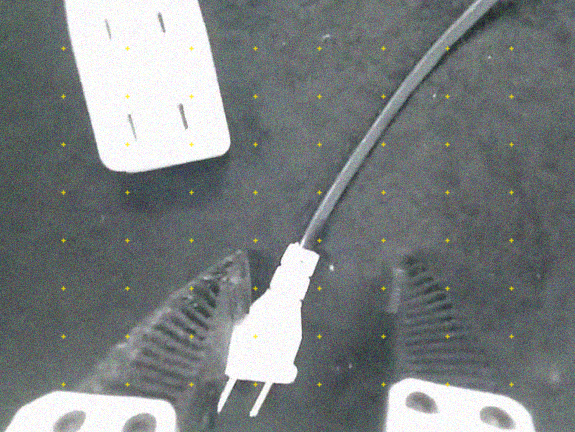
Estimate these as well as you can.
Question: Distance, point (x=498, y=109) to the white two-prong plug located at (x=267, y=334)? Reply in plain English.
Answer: Roughly 10 cm in a straight line.

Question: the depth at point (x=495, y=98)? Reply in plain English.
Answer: 13 cm from the camera.

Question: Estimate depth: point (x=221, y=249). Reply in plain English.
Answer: Point (x=221, y=249) sits about 13 cm away.

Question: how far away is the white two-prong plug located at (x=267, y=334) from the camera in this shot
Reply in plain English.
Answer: 12 cm from the camera.

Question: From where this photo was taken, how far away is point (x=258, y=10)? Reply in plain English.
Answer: It's about 12 cm away.

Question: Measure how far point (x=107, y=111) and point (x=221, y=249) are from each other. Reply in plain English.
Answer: 5 cm

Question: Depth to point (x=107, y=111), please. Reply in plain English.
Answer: Depth: 11 cm.

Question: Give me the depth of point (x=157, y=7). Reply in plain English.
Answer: It's about 11 cm away.

